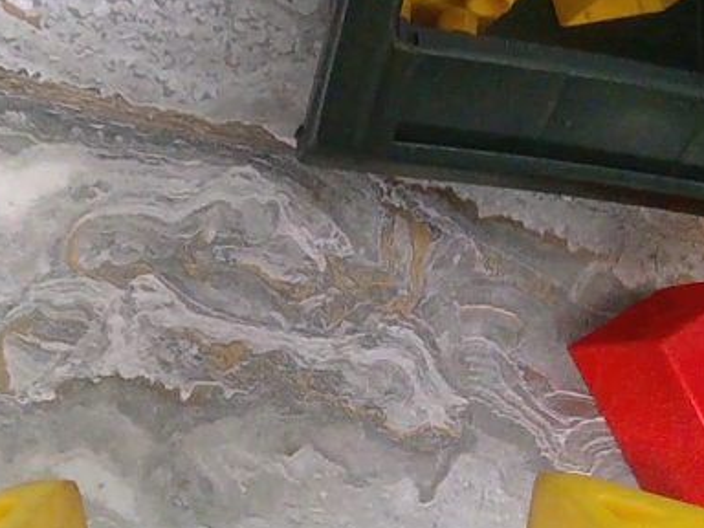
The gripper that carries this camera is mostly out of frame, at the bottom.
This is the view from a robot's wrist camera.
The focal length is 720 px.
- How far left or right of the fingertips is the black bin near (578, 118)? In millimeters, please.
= 51 right
